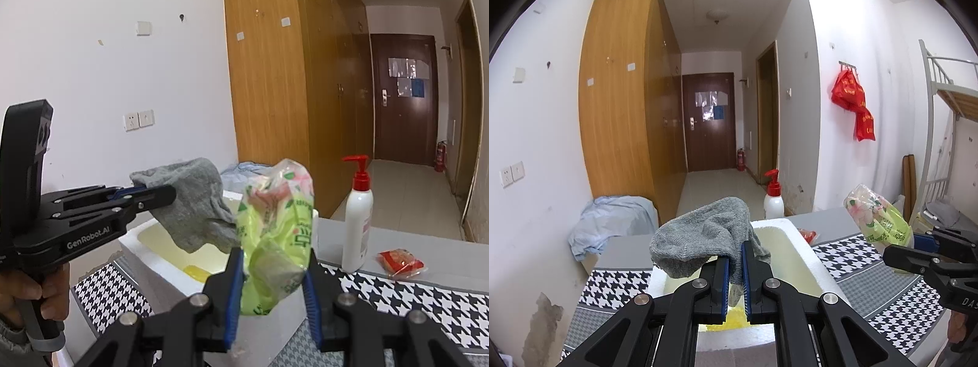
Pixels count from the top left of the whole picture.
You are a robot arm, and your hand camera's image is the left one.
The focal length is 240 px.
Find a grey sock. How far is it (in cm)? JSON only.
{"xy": [193, 208], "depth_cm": 22.7}
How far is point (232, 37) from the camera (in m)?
1.431
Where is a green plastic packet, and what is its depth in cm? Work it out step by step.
Pixel: (275, 235)
Edge pixels: (239, 237), (311, 237)
Span in pixels = 311 - 239 = 72 px
True span ≈ 3.6 cm
Distance from the camera = focal length * true span / span in pixels = 240 * 3.6 / 72 = 12.0 cm
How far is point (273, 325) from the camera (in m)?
0.224
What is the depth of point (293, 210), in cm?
11.8
